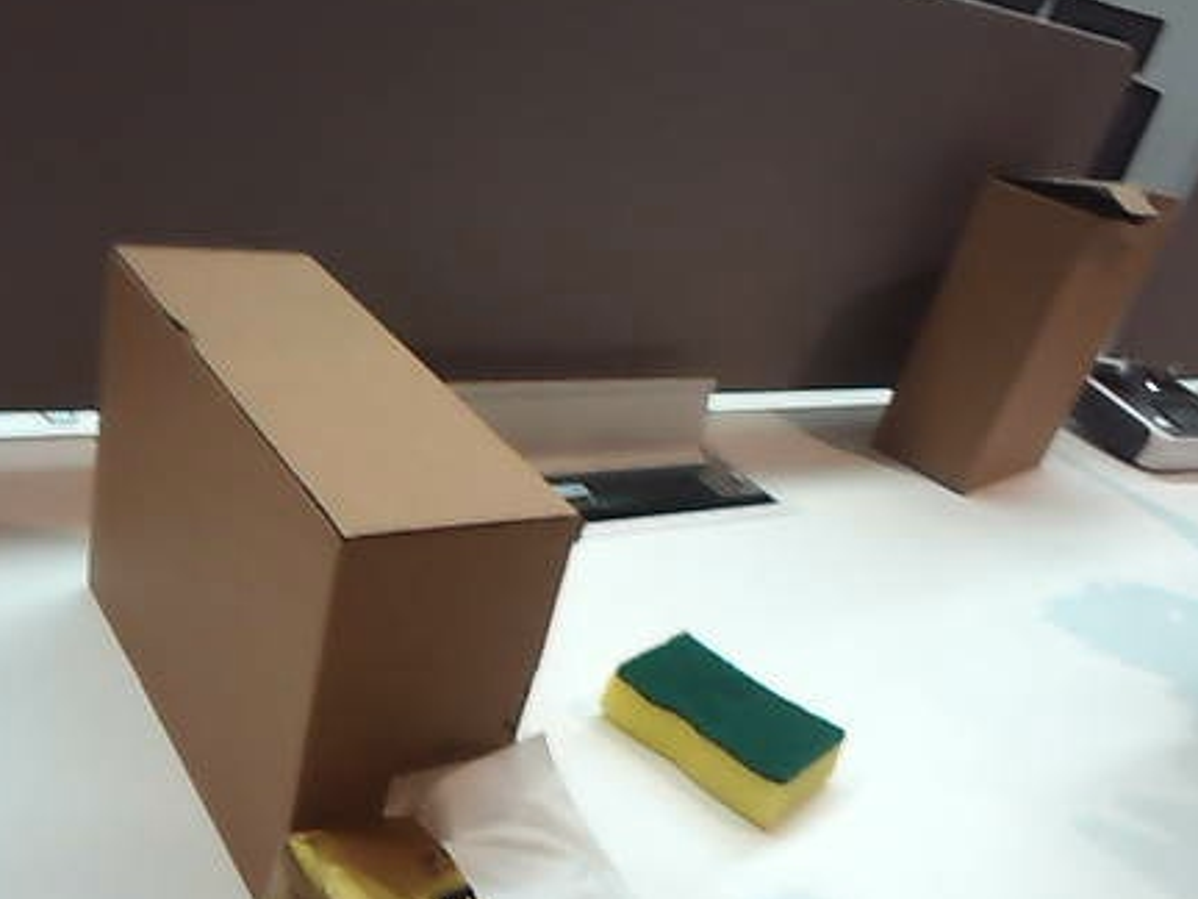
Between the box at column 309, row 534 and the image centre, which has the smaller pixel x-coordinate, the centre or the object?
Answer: the object
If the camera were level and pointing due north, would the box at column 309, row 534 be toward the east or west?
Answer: west
